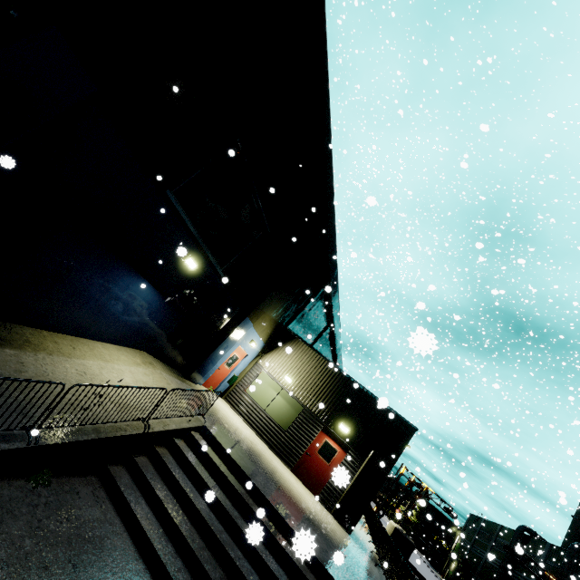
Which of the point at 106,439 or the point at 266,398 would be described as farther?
the point at 266,398

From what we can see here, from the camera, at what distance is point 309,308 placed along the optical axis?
1766 cm

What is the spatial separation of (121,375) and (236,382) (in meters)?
8.44

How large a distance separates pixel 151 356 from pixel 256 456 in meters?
5.08

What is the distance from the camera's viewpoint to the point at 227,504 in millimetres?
6492

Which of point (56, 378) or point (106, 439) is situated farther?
point (56, 378)

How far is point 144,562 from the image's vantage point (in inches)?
190

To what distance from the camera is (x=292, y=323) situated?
16812mm

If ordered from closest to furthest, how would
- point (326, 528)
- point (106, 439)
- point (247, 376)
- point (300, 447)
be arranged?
point (106, 439) < point (326, 528) < point (300, 447) < point (247, 376)

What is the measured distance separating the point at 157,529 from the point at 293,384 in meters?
10.1

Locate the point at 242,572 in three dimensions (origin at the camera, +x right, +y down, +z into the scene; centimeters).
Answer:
(-87, 517, 531)

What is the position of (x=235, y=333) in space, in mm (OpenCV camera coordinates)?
(-2405, 1928, 12719)

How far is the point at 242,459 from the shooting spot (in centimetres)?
825

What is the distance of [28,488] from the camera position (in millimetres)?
4285

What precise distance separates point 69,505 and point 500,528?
260 ft

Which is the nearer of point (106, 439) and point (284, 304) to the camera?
point (106, 439)

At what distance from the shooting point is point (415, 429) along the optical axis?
42.4ft

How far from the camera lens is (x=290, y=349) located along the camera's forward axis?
13.4 feet

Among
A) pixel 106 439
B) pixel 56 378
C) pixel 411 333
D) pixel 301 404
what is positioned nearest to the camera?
pixel 411 333

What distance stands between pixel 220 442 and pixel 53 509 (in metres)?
4.08

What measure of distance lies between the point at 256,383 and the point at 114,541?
10.9 meters

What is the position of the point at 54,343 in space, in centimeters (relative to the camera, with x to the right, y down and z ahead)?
(-553, 127, 682)

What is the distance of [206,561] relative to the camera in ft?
17.1
